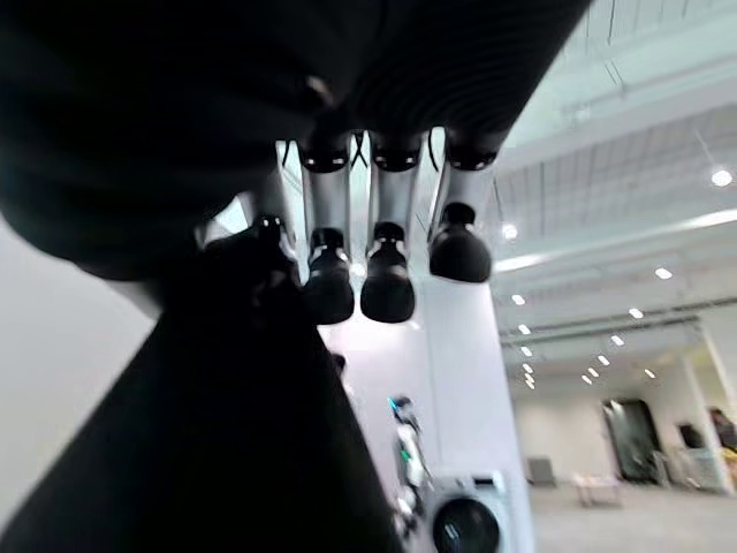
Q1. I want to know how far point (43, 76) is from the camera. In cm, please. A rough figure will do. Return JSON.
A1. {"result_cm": 5}

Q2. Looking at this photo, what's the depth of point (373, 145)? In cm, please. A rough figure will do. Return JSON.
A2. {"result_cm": 10}

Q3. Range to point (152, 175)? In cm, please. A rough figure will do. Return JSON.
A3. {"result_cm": 6}

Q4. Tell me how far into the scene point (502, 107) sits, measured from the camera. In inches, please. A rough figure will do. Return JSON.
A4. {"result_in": 3}

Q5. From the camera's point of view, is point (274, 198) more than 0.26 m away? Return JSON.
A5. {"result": false}

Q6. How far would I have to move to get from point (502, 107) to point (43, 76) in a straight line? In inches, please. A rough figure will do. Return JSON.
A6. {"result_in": 3}

